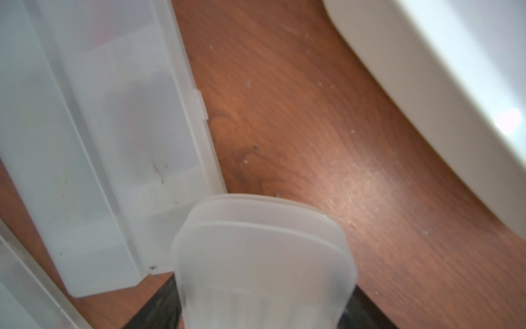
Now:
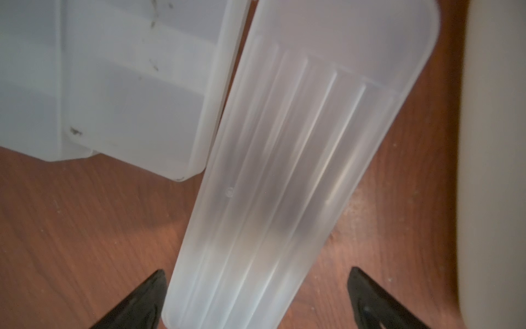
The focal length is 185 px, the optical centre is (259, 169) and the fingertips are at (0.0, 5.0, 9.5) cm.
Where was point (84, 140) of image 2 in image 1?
[158, 269]
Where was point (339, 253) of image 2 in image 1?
[367, 234]
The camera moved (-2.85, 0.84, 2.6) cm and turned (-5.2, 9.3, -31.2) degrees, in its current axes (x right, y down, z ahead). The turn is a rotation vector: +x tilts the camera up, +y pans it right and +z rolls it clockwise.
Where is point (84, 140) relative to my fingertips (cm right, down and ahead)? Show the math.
Same point in image 1: (158, 269)
Lens distortion: small, but non-square pixels can throw off triangulation
Depth ~ 9.5 cm
Right of the camera = (x - centre x) * depth / focal length = (84 - 259) * 9.5 / 185 = -9.0 cm
Down from the camera = (y - centre y) * depth / focal length = (140 - 169) * 9.5 / 185 = -1.5 cm
From the fingertips = (right, down, depth) - fingertips = (-9.0, -1.5, 9.5) - (0.0, 5.0, 9.5) = (-9.0, -6.5, 0.0) cm
If I closed now, would that point be between the fingertips? no
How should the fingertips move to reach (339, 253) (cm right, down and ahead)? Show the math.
Same point in image 1: (367, 234)
Lens distortion: small
Corrected for the turn = (367, 234) rotated by (5.2, -9.3, 31.2) degrees = (289, 247)
Disparity in x = 289 - 339 = -50 px
Pixels from centre = 289 - 259 = 30 px
Depth = (focal length * move right - pixels from centre * move ahead) / disparity = (185 * (-2.85) - 30 * 2.6) / (-50) = (-527.25 - 78) / (-50) = -605.25 / (-50) = 12.1 cm
Right of the camera ~ 5.3 cm
Down from the camera ~ 5.1 cm
From the fingertips = (right, down, depth) - fingertips = (5.3, 5.1, 12.1) - (0.0, 5.0, 9.5) = (5.3, 0.1, 2.6) cm
If I closed now, would that point be between the fingertips? no
